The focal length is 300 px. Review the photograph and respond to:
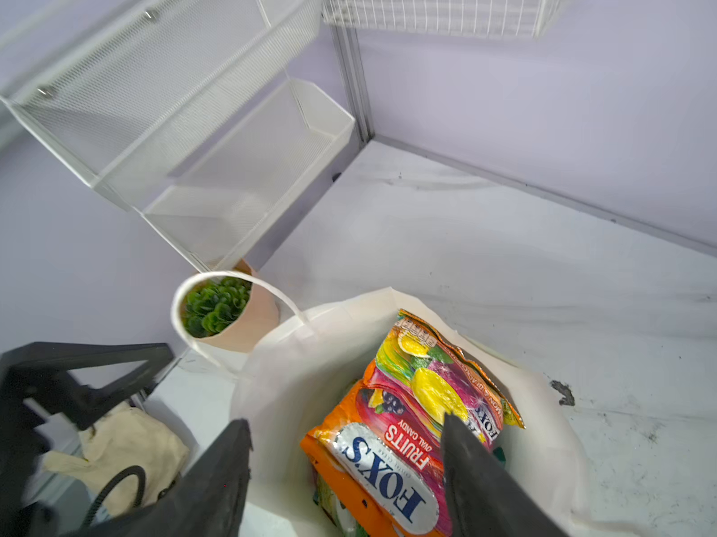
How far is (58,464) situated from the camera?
1.511ft

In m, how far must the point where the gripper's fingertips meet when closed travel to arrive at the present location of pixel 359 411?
0.171

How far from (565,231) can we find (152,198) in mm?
652

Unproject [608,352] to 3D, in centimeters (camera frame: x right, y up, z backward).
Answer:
(32.9, -10.3, -42.2)

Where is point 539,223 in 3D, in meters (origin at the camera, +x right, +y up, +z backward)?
(0.306, 0.073, -0.531)

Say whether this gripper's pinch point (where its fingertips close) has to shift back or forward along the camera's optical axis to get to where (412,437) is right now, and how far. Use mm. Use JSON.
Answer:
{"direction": "forward", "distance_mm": 150}

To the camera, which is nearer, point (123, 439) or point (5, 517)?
point (5, 517)

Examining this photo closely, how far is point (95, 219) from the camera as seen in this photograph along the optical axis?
39.5cm

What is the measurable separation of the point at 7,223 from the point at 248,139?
0.320 metres

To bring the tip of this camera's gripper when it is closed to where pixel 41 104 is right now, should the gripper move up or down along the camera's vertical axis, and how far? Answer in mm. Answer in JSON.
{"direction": "up", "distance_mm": 210}

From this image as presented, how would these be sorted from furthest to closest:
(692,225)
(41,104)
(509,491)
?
(692,225) → (41,104) → (509,491)

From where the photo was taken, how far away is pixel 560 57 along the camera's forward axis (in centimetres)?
41.0

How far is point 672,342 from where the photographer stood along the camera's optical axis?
41.2cm

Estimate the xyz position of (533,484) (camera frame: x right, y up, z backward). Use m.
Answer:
(0.119, -0.138, -0.217)

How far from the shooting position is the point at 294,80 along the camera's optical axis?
0.500 meters

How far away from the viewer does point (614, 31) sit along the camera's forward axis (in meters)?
0.361

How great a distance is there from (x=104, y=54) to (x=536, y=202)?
0.653 meters

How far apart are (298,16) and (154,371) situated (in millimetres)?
370

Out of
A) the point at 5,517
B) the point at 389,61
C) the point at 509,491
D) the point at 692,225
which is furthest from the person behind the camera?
the point at 389,61

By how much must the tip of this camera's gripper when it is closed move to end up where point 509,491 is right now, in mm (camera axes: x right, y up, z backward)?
(37, 4, 29)

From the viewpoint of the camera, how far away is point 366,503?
238 millimetres

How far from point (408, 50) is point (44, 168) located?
0.567 m

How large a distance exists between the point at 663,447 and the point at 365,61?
2.361ft

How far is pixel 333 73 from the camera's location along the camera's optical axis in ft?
2.020

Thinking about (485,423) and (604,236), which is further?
(604,236)

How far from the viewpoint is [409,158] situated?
669 millimetres

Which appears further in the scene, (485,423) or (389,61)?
(389,61)
